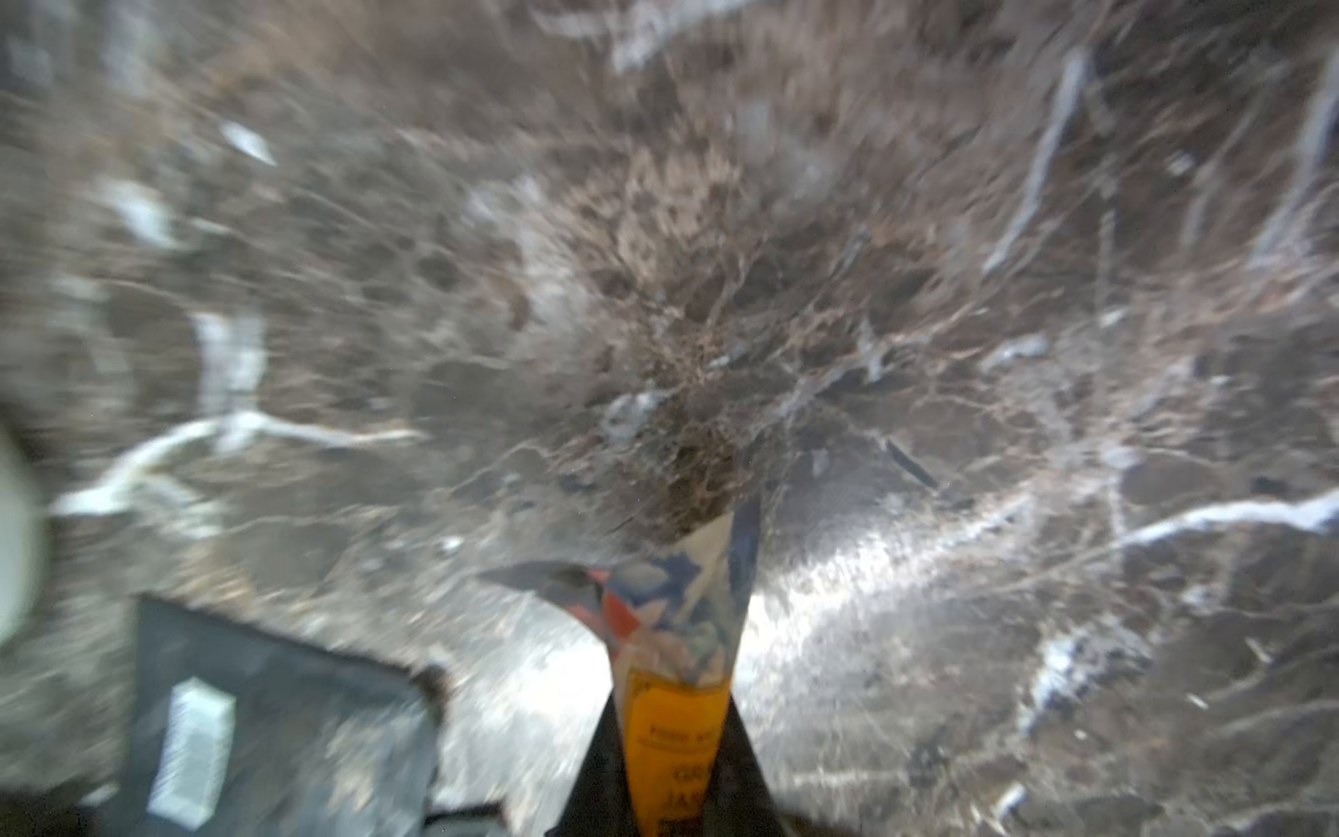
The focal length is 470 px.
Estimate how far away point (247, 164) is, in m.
0.11
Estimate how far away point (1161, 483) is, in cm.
11.1
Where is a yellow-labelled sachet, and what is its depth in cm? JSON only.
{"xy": [676, 716], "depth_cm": 6.2}
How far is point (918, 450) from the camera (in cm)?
11.2
